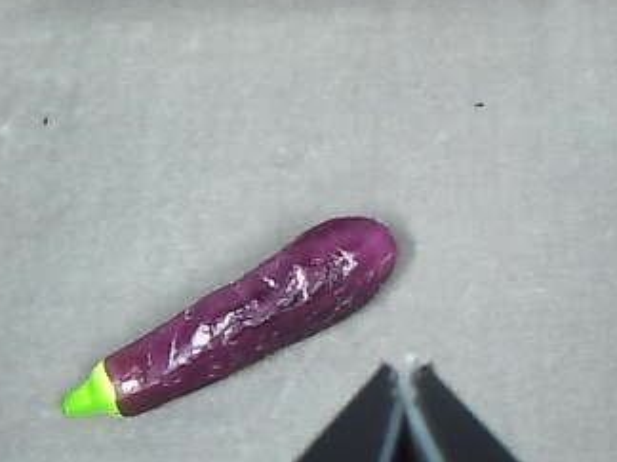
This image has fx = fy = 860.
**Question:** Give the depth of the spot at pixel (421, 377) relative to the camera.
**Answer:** 12.1 centimetres, roughly.

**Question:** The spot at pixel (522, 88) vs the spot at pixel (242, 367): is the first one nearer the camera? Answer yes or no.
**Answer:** no

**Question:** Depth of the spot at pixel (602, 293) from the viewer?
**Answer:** About 40.9 centimetres from the camera.

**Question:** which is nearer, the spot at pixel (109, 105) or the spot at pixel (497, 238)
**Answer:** The nearer one is the spot at pixel (497, 238).

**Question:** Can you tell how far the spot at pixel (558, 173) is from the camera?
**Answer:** It's roughly 44.5 centimetres from the lens.

